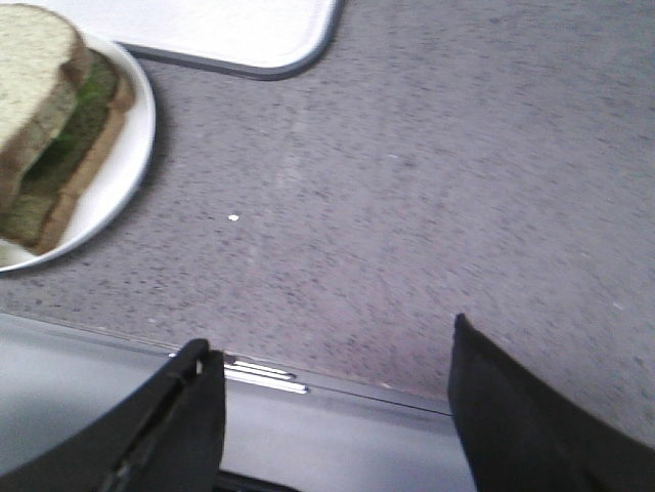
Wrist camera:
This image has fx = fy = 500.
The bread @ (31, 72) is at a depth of 28.4 cm.
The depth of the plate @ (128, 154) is 33.6 cm.
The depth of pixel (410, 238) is 31.6 cm.
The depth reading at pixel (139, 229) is 32.6 cm.
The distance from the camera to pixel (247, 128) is 34.9 cm.
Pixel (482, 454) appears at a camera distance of 9.6 cm.
